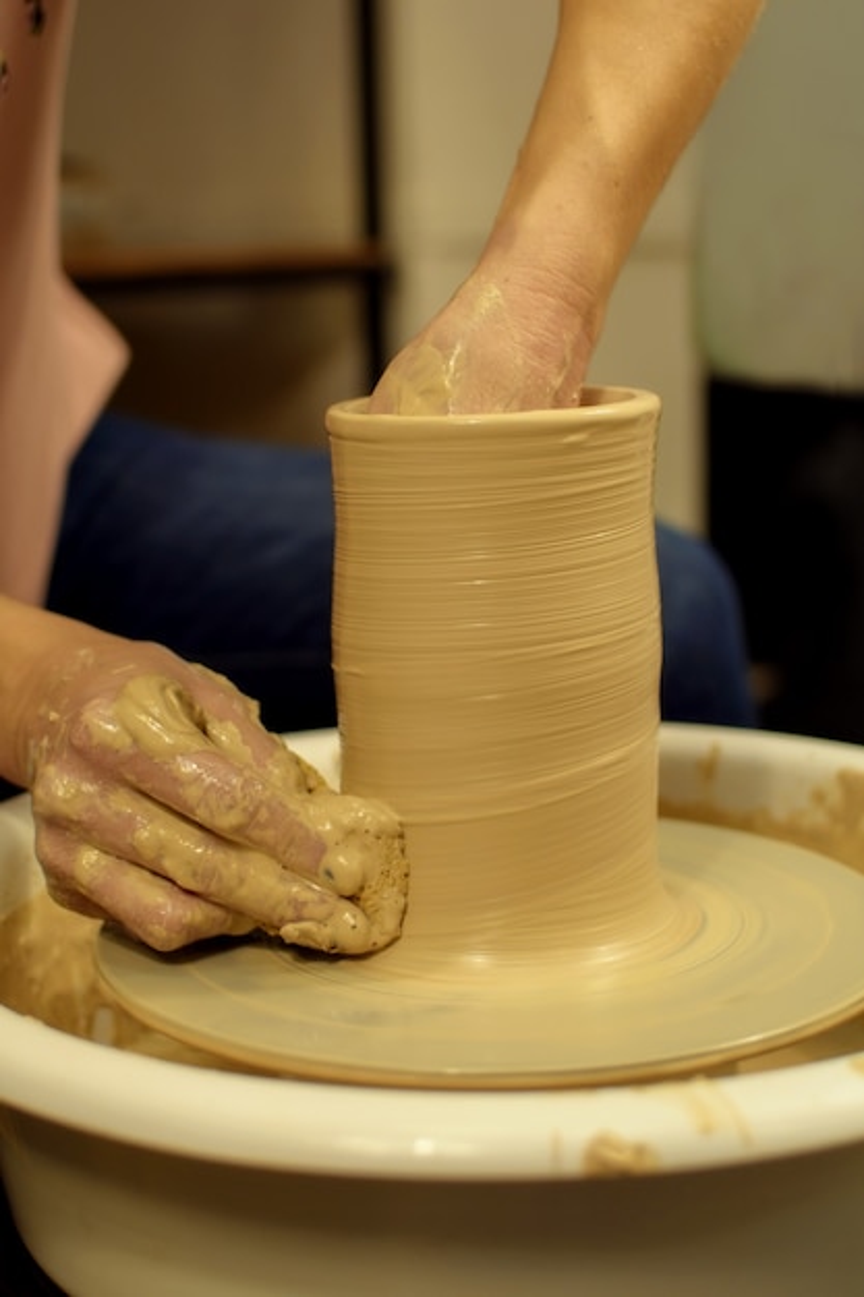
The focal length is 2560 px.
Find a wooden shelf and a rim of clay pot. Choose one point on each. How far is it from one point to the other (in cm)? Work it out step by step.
Wooden shelf: pixel (216, 266), depth ~ 237.9 cm
Rim of clay pot: pixel (496, 423), depth ~ 88.4 cm
Gap in the image plane ~ 35.6 cm
Depth gap = 237.9 - 88.4 = 149.5 cm
Straight-line distance = sqrt(gap in the image plane**2 + depth gap**2) = sqrt(35.6**2 + 149.5**2) = 153.7 cm
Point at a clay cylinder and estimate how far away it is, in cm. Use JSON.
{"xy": [506, 666], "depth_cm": 90.3}
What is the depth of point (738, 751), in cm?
114.4
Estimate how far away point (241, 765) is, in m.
0.902
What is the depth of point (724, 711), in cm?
144.4
